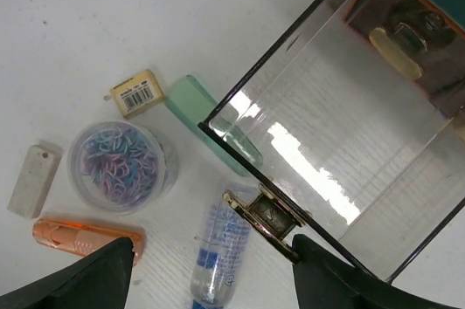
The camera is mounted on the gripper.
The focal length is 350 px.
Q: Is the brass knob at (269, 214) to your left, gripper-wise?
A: no
